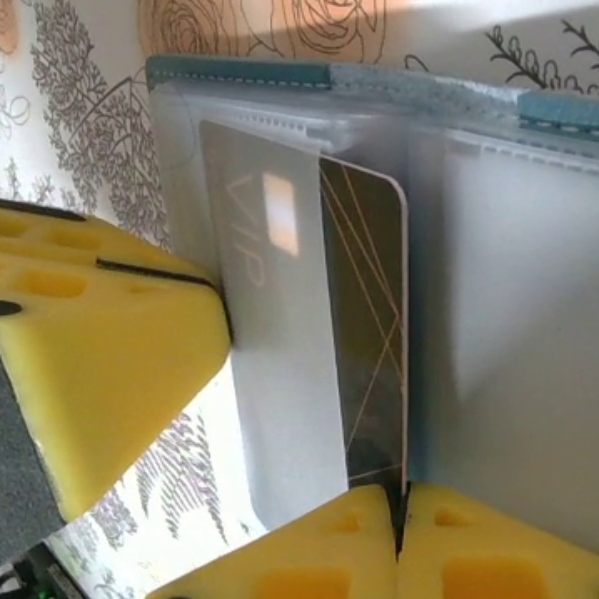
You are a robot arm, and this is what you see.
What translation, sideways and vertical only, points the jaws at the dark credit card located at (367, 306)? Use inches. Needs 0.1 inches to the left and 1.3 inches up to point at the dark credit card located at (367, 306).
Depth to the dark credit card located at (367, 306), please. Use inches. 3.2 inches from the camera.
